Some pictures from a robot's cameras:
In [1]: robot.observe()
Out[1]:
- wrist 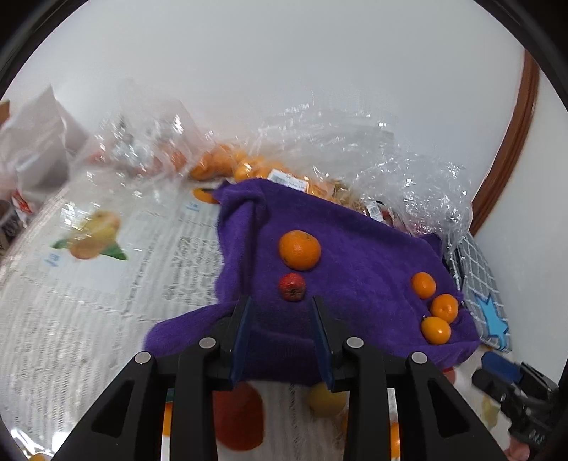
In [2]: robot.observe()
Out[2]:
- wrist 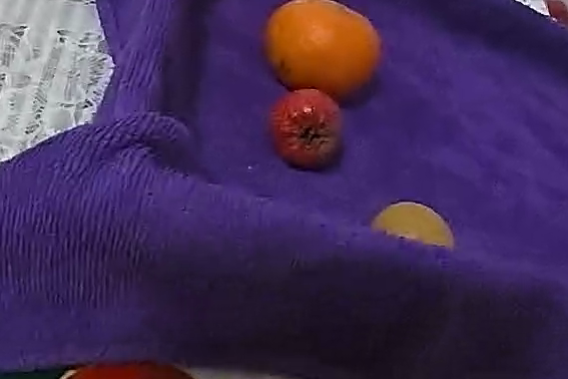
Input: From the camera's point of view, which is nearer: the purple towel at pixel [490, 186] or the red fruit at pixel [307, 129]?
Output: The red fruit
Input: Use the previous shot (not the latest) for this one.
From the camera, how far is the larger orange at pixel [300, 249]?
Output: Approx. 0.201 m
